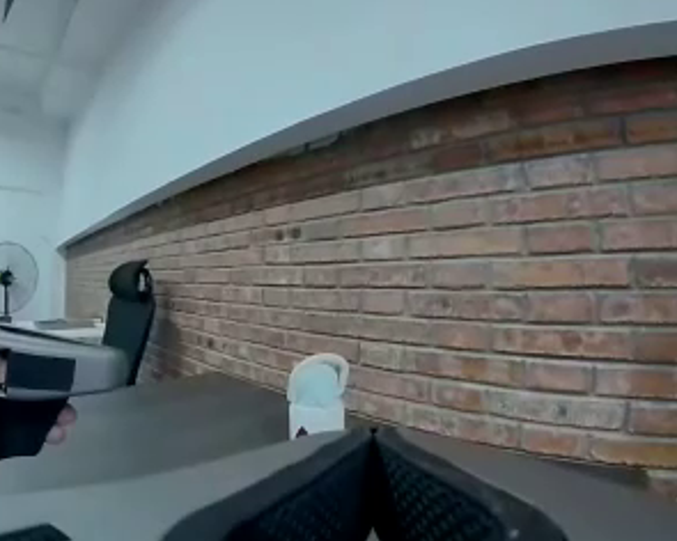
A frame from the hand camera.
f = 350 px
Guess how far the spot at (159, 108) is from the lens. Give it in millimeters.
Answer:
It's roughly 1293 mm from the lens.
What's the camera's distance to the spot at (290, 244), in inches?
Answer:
Estimated at 36.8 in.
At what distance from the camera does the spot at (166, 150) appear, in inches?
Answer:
It's 47.1 in away.
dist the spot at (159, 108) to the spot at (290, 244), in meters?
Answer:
Close to 0.921 m.
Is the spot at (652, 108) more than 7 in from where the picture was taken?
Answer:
yes
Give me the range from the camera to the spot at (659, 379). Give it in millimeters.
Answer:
About 386 mm.
